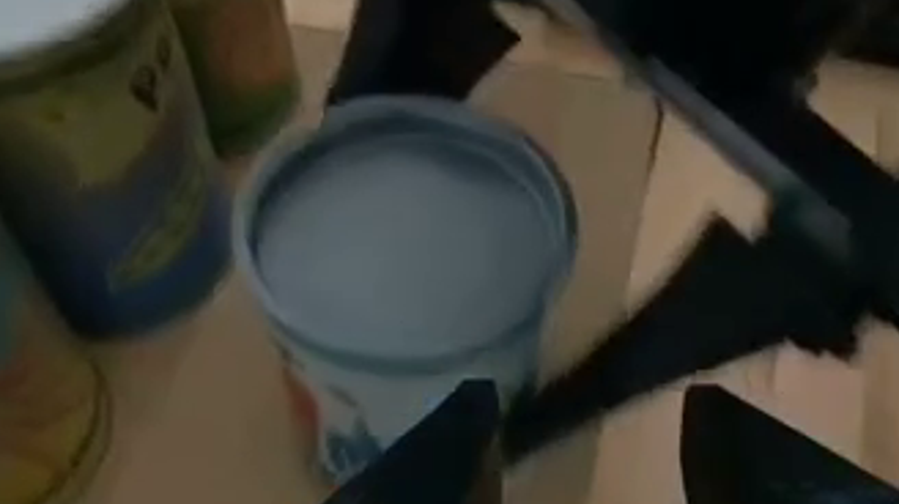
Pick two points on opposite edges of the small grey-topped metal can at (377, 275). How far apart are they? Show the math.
Real size ≈ 6.3 cm
Edge pixels: (272, 328), (564, 182)
Size in the image = sqrt((564 - 272)^2 + (328 - 182)^2) = 326 px
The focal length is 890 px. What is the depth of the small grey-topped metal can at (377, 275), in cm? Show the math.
Distance = focal length * real size / size in the image = 890 * 6.3 / 326 = 17.2 cm
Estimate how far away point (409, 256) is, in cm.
17.1
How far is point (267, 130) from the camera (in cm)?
28.7
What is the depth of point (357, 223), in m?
0.17
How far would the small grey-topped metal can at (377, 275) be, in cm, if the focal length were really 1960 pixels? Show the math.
Distance = focal length * real size / size in the image = 1960 * 6.3 / 326 = 37.9 cm
